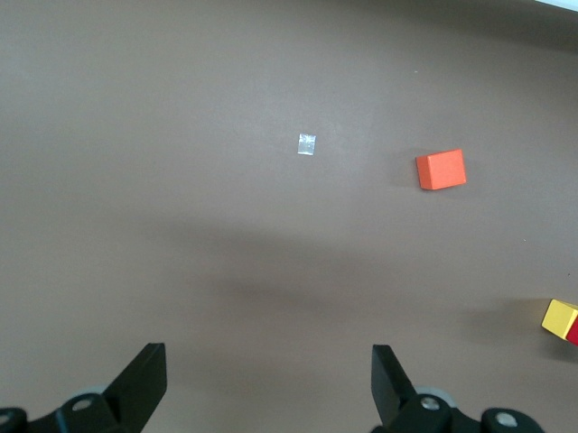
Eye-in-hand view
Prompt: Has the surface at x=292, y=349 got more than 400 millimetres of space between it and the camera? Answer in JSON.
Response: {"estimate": true}

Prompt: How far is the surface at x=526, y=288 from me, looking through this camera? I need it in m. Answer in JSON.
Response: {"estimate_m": 0.561}

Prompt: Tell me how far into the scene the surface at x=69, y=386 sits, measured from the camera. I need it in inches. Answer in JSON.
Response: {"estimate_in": 23.0}

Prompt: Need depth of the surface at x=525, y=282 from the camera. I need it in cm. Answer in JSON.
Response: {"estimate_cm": 56.0}

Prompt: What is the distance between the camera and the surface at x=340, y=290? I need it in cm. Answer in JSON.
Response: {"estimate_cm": 56.3}

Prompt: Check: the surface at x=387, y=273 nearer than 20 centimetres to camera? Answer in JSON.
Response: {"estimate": false}

